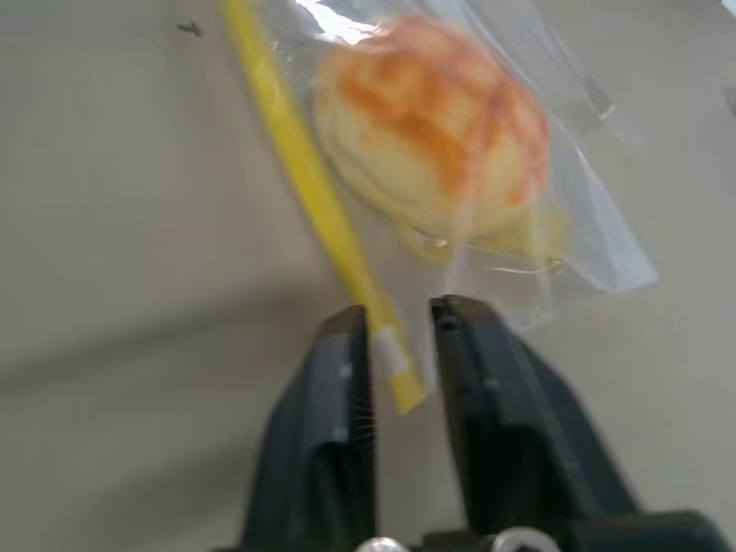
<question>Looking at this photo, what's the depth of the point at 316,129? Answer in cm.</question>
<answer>Roughly 13 cm from the viewpoint.</answer>
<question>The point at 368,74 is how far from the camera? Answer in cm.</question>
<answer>12 cm, roughly.</answer>
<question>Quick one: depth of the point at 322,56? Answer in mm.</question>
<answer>143 mm, roughly.</answer>
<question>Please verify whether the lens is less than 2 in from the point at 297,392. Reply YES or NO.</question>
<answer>NO</answer>
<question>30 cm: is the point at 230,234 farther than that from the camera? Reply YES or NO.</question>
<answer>NO</answer>
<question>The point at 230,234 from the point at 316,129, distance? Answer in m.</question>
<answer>Around 0.04 m, point to point.</answer>
